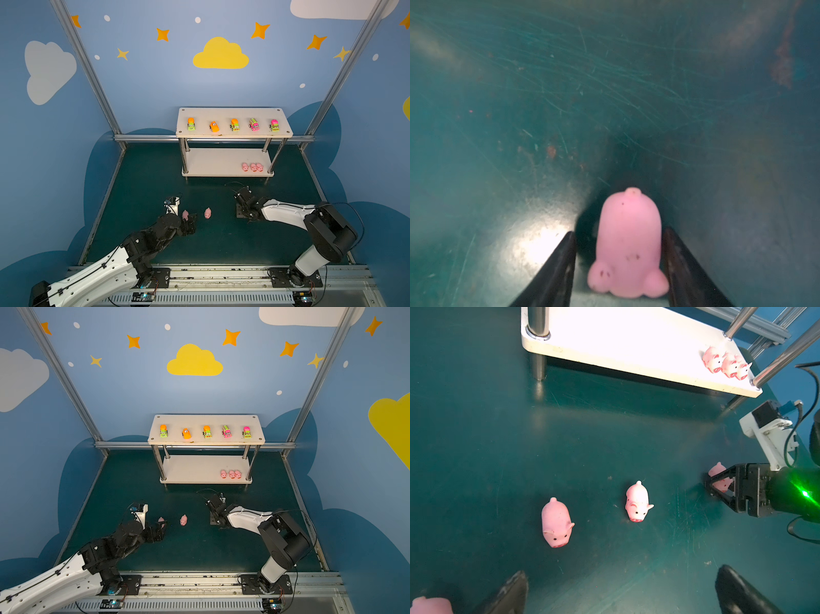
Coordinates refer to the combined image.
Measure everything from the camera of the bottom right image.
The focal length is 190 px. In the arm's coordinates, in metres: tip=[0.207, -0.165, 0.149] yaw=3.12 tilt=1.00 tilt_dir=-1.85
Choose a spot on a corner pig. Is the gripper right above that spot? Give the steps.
Corner pig: pixel (429, 607)
Where the gripper would land: (571, 573)
Offset right in the picture ≈ -0.111 m
Offset up in the picture ≈ -0.021 m
Picture right, in the arm's axes = (cos(yaw), sin(yaw)) = (cos(3.12), sin(3.12)) = (-1.000, 0.022)
Picture up, in the arm's axes = (-sin(yaw), cos(yaw)) = (-0.022, -1.000)
Move = offset right × picture right + offset up × picture up = -0.111 × (-1.000, 0.022) + (-0.021) × (-0.022, -1.000) = (0.111, 0.019) m
Target = tip + move = (0.207, -0.165) + (0.111, 0.019) = (0.318, -0.146) m
Length of the move = √(0.111² + 0.019²) = 0.113 m
Lined up (within 0.02 m)? 0.113 ≥ 0.02, so no
